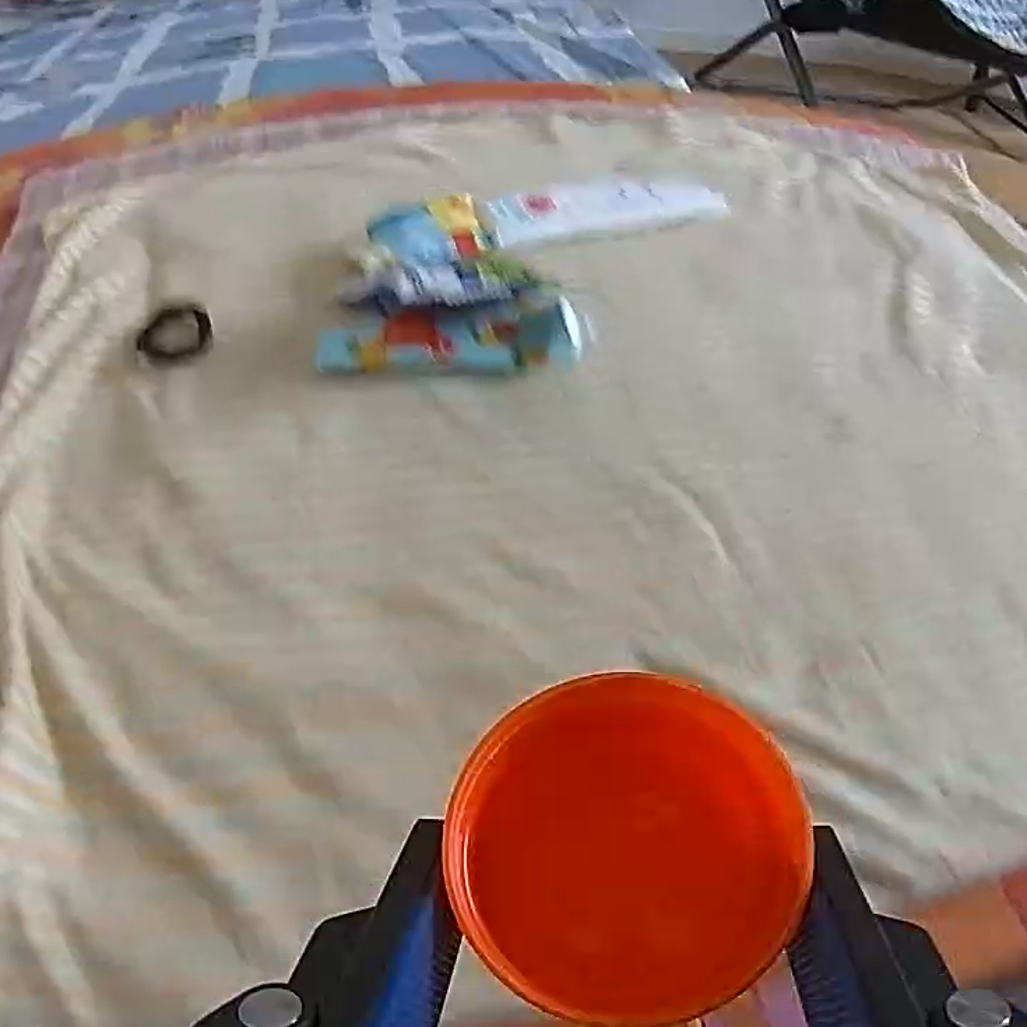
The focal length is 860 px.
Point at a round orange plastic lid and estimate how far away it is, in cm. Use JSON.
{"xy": [630, 833], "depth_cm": 11.3}
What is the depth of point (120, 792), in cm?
20.4
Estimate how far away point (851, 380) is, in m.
0.350
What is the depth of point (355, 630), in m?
0.244
